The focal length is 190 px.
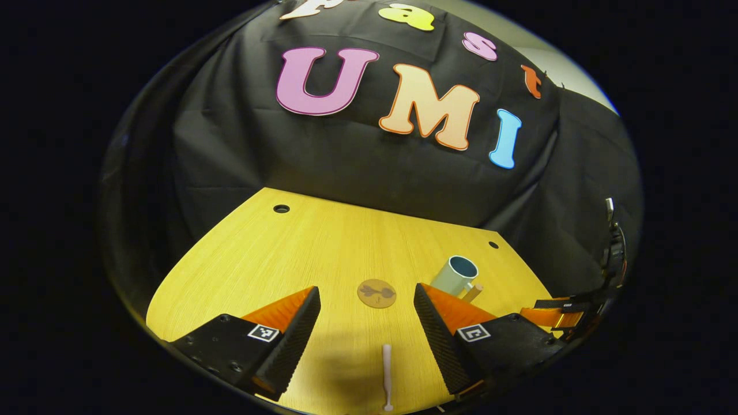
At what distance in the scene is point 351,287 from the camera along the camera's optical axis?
321 mm

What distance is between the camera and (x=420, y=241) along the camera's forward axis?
533mm

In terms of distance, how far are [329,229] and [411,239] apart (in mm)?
239

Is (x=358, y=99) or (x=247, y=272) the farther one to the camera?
(x=358, y=99)

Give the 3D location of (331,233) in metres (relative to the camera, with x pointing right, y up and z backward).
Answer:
(-0.098, -0.059, -0.464)

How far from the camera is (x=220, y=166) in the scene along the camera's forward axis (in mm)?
495

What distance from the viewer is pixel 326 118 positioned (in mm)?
492

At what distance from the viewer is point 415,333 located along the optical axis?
246 mm

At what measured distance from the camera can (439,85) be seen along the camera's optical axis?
43.0cm

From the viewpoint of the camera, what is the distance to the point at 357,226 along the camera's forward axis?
0.522 meters

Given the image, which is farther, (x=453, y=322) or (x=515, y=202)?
(x=515, y=202)

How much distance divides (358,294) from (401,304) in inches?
3.31

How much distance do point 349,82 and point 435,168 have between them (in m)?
0.427

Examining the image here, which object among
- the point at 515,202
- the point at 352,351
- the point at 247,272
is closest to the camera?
the point at 352,351

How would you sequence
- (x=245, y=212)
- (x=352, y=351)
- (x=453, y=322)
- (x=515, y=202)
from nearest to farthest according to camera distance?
(x=453, y=322), (x=352, y=351), (x=245, y=212), (x=515, y=202)

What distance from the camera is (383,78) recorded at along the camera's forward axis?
1.395 feet

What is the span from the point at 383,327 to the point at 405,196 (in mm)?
502

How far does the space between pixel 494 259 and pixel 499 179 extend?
0.358 meters

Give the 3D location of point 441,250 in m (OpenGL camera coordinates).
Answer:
(0.215, -0.127, -0.510)

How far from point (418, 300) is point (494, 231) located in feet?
2.775

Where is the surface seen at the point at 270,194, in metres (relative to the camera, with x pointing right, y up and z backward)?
(-0.342, 0.072, -0.564)

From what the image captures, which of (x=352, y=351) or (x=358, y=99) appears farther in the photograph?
(x=358, y=99)

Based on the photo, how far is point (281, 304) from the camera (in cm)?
9.6
